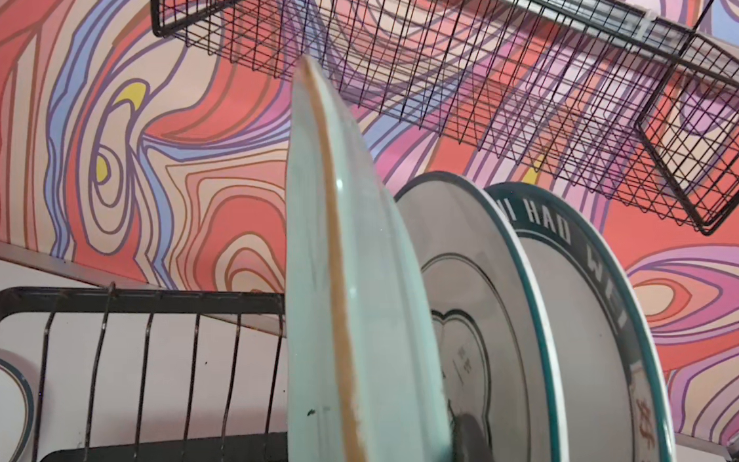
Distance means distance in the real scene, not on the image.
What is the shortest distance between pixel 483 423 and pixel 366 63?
1.133 ft

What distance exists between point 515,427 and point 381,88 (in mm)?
351

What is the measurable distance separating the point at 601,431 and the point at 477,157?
1.102 feet

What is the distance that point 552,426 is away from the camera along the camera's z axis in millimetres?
122

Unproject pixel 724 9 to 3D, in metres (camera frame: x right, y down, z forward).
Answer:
(0.322, -0.188, 0.351)

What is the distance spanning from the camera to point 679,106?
0.40m

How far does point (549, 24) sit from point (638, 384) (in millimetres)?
338

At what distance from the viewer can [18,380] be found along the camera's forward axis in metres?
0.47

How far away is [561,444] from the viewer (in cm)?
12.0

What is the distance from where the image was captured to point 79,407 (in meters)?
0.48

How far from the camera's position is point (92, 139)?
52.7cm

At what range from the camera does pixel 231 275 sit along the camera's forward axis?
602 millimetres

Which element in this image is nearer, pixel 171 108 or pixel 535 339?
pixel 535 339

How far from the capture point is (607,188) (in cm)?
46.1

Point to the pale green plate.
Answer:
(358,342)

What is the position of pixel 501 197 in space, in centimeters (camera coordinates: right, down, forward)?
(7.1, -1.7, 22.9)

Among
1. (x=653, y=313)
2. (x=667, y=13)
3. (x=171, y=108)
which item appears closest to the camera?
(x=667, y=13)

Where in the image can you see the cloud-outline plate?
(467,287)

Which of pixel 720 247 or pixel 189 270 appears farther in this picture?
pixel 189 270
